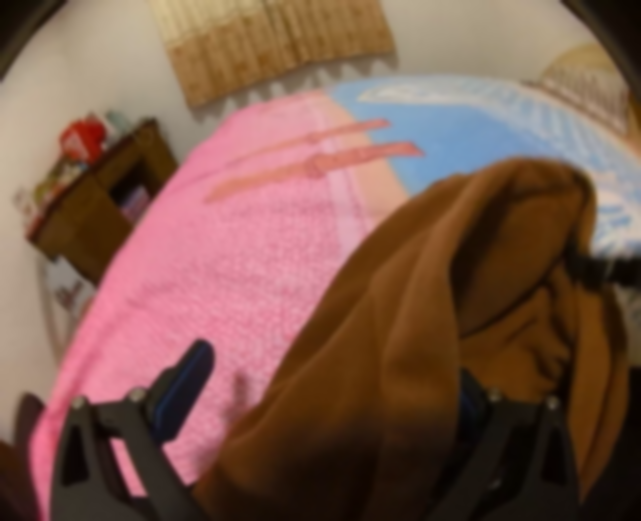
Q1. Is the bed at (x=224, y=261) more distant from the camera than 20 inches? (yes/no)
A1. no

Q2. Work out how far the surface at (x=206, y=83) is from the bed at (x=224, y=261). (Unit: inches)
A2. roughly 67.5 inches

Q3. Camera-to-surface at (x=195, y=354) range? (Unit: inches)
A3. roughly 3.6 inches

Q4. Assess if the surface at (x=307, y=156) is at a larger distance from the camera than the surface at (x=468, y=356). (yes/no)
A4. yes

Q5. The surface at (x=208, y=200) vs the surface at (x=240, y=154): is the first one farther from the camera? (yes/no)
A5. no

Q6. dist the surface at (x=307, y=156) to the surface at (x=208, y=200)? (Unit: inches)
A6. roughly 5.2 inches

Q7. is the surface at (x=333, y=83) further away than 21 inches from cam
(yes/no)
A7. yes

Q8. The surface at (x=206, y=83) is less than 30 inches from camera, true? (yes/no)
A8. no

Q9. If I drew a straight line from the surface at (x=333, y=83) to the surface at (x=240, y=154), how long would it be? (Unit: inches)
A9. roughly 55.7 inches

